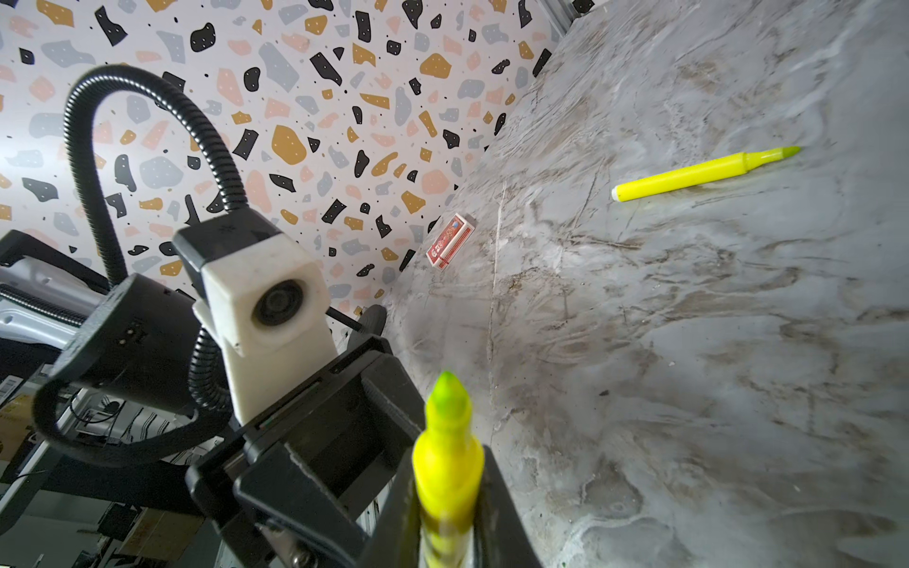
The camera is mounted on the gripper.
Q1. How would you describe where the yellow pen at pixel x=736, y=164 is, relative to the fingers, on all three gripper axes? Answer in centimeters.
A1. right: 21.4, up: 5.4, forward: 17.9

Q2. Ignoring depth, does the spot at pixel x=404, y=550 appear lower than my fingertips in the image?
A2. yes

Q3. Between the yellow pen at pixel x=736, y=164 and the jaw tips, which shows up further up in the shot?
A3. the yellow pen at pixel x=736, y=164

